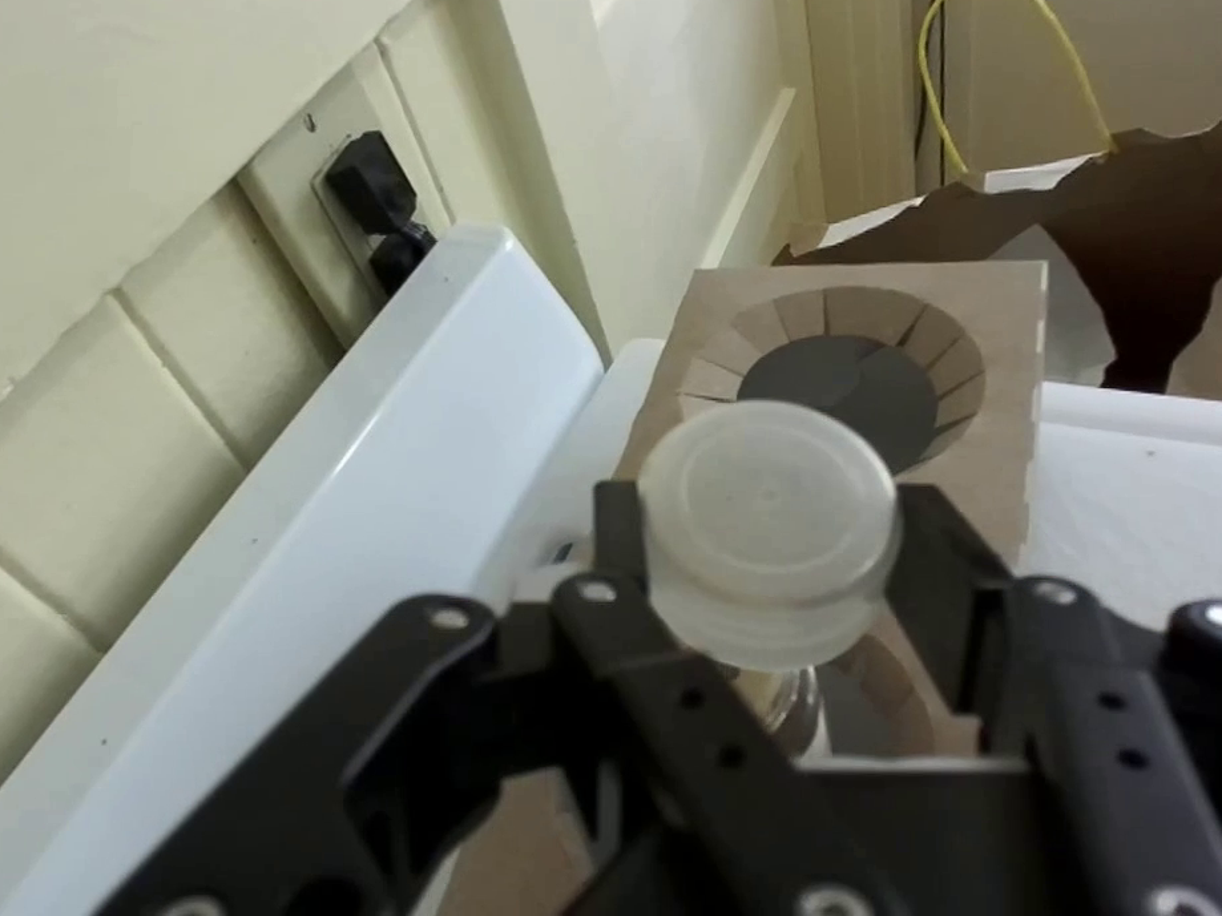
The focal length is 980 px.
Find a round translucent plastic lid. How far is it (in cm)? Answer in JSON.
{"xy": [770, 503], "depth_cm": 16.2}
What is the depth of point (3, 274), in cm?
26.2
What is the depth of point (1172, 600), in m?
0.290
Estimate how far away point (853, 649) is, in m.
0.228
